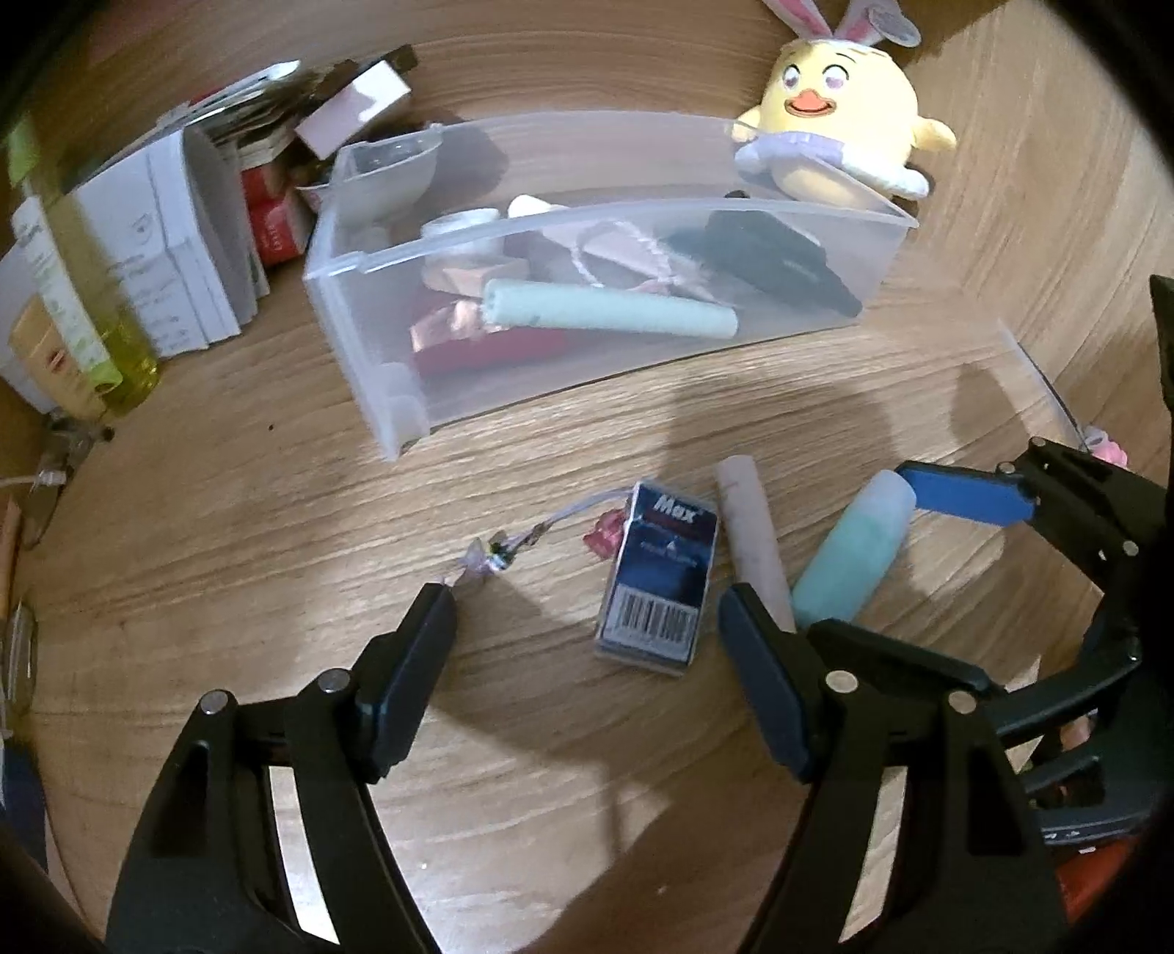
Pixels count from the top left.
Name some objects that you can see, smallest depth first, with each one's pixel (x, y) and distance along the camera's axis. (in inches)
1. dark blue small box: [650, 617]; 4.4 in
2. clear plastic bin: [660, 204]; 4.5 in
3. white chalk stick: [745, 511]; 5.3 in
4. red box: [513, 346]; 5.6 in
5. red box: [282, 227]; 7.9 in

